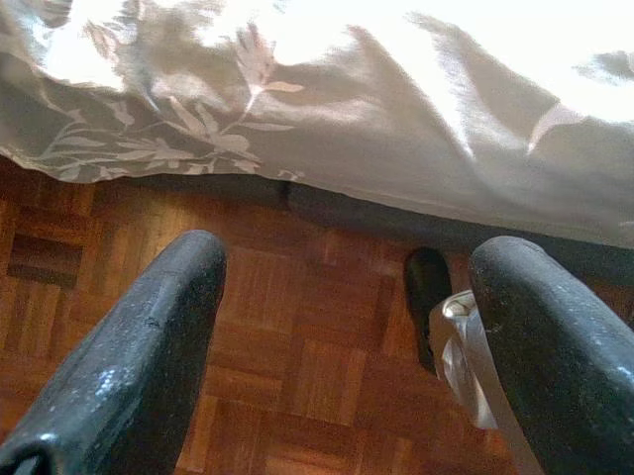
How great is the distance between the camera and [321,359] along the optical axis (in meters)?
0.69

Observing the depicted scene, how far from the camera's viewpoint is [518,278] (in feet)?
0.27

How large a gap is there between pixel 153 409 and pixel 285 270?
2.072ft

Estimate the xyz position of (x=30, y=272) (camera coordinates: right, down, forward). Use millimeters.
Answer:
(-530, 66, 733)

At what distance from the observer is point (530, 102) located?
21.9 centimetres

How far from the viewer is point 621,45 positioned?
0.675 feet

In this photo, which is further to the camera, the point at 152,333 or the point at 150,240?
the point at 150,240

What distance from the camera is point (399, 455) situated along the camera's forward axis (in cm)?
68.5

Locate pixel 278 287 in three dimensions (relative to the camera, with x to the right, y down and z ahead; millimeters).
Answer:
(-65, 88, 695)

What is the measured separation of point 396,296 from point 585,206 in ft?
1.40

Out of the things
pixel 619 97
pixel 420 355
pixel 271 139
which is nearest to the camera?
pixel 619 97

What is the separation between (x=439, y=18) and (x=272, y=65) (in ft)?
0.31

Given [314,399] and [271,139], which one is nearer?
[271,139]

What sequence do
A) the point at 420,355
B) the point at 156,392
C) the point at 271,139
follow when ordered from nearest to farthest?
1. the point at 156,392
2. the point at 271,139
3. the point at 420,355

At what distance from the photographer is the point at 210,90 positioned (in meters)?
0.25

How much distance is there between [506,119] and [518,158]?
29 mm

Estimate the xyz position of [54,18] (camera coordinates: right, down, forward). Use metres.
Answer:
(-0.156, -0.131, 0.236)

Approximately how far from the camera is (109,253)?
721 millimetres

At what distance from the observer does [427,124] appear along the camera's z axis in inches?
9.30

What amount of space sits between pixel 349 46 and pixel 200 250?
17.9cm

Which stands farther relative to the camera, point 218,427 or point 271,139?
point 218,427

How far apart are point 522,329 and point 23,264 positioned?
2.883 feet

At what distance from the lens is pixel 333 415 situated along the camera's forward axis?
69.2 cm
